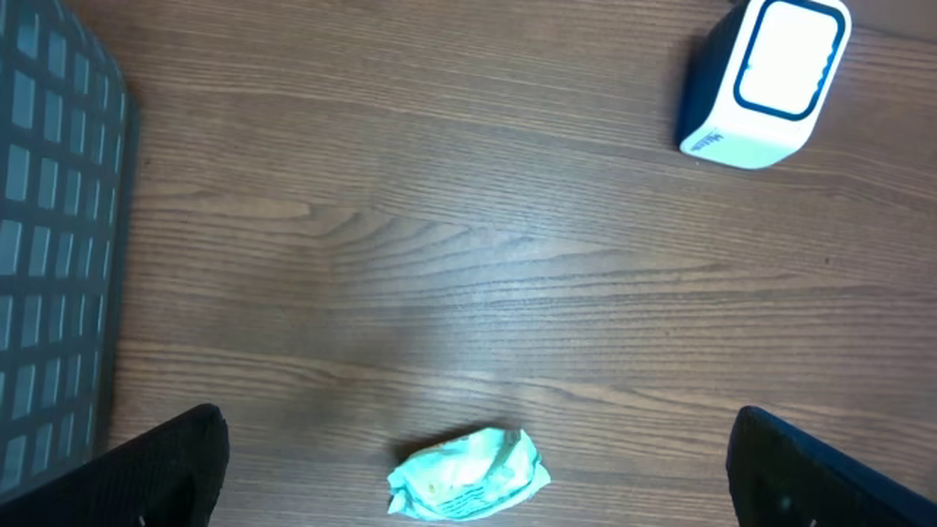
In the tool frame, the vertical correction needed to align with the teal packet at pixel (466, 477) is 22.1 cm down.
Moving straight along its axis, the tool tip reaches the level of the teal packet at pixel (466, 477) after 17.3 cm.
